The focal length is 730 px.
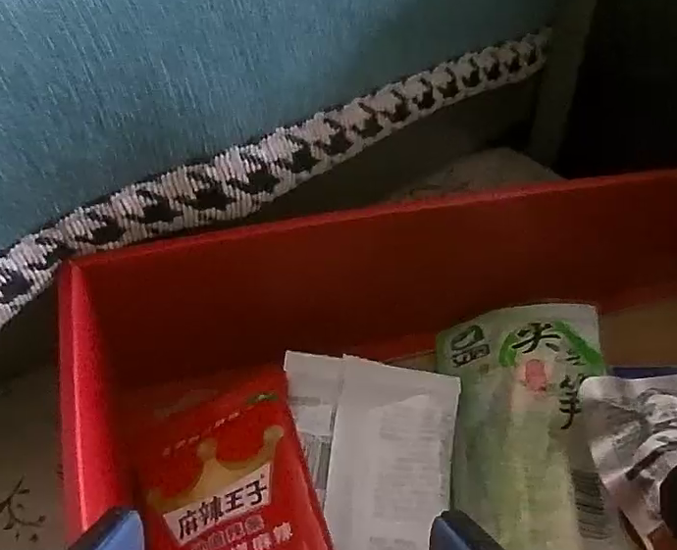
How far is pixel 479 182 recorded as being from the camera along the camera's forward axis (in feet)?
1.266

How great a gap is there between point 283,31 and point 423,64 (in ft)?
0.231

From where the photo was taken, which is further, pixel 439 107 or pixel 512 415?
pixel 439 107

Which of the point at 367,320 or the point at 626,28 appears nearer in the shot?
the point at 367,320

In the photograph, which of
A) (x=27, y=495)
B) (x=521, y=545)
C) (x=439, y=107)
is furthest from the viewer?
(x=439, y=107)

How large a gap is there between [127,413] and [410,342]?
0.112 m

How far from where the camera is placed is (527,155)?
0.413 metres

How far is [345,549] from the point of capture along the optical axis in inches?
8.09

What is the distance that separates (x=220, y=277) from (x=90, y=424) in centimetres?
7.1

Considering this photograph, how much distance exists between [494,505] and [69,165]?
170 millimetres

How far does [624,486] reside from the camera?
213 millimetres

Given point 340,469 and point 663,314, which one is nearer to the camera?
point 340,469

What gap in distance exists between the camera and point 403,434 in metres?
0.239

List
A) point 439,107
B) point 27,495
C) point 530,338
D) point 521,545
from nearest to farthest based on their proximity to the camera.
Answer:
1. point 521,545
2. point 27,495
3. point 530,338
4. point 439,107

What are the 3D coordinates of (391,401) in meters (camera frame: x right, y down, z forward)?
(0.019, 0.043, 0.249)

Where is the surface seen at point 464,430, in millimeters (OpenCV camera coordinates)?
(45, 54, 251)

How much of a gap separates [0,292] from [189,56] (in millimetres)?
94

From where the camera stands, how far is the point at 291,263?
0.251 metres

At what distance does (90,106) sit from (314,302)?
0.105 metres

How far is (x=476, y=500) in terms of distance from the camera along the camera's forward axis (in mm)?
228

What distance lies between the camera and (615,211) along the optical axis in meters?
0.280

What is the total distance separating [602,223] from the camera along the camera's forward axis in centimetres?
28.1

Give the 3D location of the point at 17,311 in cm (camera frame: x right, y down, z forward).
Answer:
(-10.2, 1.0, 21.8)
